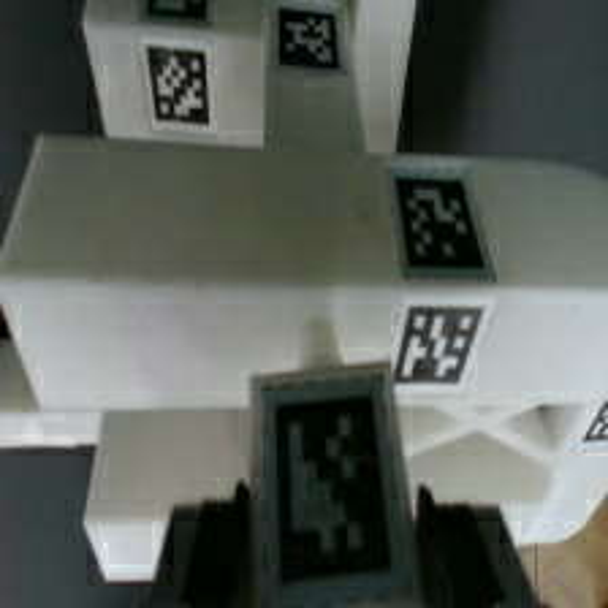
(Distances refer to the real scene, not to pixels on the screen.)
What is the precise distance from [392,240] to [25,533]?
1.285 feet

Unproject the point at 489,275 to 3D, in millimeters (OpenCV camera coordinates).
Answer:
(47, -3, 110)

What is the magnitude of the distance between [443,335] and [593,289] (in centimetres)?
3.8

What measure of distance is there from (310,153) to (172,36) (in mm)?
62

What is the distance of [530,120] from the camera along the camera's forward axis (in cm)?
21.3

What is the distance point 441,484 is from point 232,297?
0.315 feet

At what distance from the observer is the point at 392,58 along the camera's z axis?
16.1cm

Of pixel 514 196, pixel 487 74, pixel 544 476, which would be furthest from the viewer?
pixel 487 74

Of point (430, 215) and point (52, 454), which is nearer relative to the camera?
point (430, 215)

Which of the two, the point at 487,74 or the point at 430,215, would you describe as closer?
the point at 430,215

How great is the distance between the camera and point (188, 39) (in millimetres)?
151

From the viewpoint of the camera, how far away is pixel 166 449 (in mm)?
164

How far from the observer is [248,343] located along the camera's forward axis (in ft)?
0.368

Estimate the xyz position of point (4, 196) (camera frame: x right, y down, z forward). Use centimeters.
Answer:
(-15.3, -2.9, 21.5)

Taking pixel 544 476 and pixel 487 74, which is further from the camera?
pixel 487 74

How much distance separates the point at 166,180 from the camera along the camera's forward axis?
0.115 meters

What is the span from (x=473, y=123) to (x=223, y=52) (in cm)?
12.6

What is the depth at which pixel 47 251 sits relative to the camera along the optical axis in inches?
4.08

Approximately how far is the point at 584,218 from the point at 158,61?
0.139 meters

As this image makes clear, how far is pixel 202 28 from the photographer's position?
150 mm

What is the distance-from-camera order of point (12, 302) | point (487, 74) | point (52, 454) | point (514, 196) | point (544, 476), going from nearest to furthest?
point (12, 302) < point (514, 196) < point (544, 476) < point (487, 74) < point (52, 454)

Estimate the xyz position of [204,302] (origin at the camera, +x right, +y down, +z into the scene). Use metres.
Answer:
(-0.025, 0.000, 0.105)

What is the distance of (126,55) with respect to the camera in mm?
152
